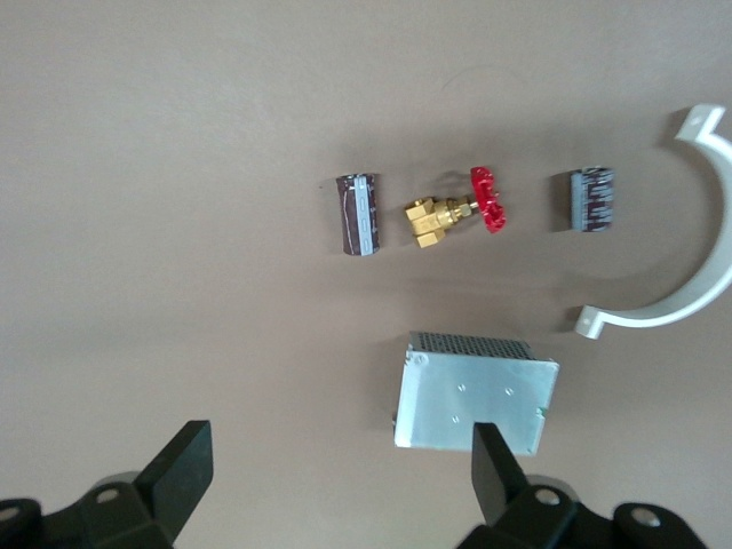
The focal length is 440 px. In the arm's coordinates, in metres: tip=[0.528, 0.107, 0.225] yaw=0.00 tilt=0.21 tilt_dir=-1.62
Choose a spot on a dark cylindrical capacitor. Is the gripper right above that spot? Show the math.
Dark cylindrical capacitor: pixel (357, 197)
Going straight down, the gripper lands at: (359, 272)
Error right in the image ≈ 0.000 m
Error up in the image ≈ 0.068 m
Image right, in the arm's axes = (cos(yaw), sin(yaw)) = (cos(0.00), sin(0.00)) = (1.000, 0.000)
Image up, in the arm's axes = (-sin(yaw), cos(yaw)) = (0.000, 1.000)
Move = error right × image right + error up × image up = 0.000 × (1.000, 0.000) + 0.068 × (0.000, 1.000) = (0.000, 0.068) m
New position = tip + move = (0.528, 0.107) + (0.000, 0.068) = (0.528, 0.175) m
Distance to move = √(0.000² + 0.068²) = 0.068 m
Lined up (within 0.02 m)? 0.068 ≥ 0.02, so no
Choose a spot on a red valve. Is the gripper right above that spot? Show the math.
Red valve: pixel (494, 217)
Going straight down, the gripper lands at: (359, 272)
Error right in the image ≈ 0.105 m
Error up in the image ≈ 0.051 m
Image right, in the arm's axes = (cos(yaw), sin(yaw)) = (cos(0.00), sin(0.00)) = (1.000, 0.000)
Image up, in the arm's axes = (-sin(yaw), cos(yaw)) = (0.000, 1.000)
Move = error right × image right + error up × image up = 0.105 × (1.000, 0.000) + 0.051 × (0.000, 1.000) = (0.105, 0.051) m
New position = tip + move = (0.528, 0.107) + (0.105, 0.051) = (0.633, 0.158) m
Distance to move = √(0.105² + 0.051²) = 0.117 m
Lined up (within 0.02 m)? 0.117 ≥ 0.02, so no
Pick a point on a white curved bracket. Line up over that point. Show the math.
White curved bracket: pixel (713, 279)
Going straight down, the gripper lands at: (359, 272)
Error right in the image ≈ 0.296 m
Error up in the image ≈ -0.006 m
Image right, in the arm's axes = (cos(yaw), sin(yaw)) = (cos(0.00), sin(0.00)) = (1.000, 0.000)
Image up, in the arm's axes = (-sin(yaw), cos(yaw)) = (0.000, 1.000)
Move = error right × image right + error up × image up = 0.296 × (1.000, 0.000) + (-0.006) × (0.000, 1.000) = (0.296, -0.006) m
New position = tip + move = (0.528, 0.107) + (0.296, -0.006) = (0.824, 0.101) m
Distance to move = √(0.296² + (-0.006)²) = 0.296 m
Lined up before the move (within 0.02 m)? 0.296 ≥ 0.02, so no
